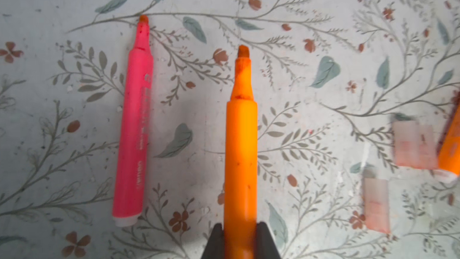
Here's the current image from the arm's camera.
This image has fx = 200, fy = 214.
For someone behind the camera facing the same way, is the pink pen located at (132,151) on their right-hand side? No
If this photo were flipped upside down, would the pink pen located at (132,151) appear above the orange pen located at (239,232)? No
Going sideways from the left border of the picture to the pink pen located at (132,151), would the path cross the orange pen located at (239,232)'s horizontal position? No
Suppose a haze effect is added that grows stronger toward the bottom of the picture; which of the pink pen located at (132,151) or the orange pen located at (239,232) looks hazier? The orange pen
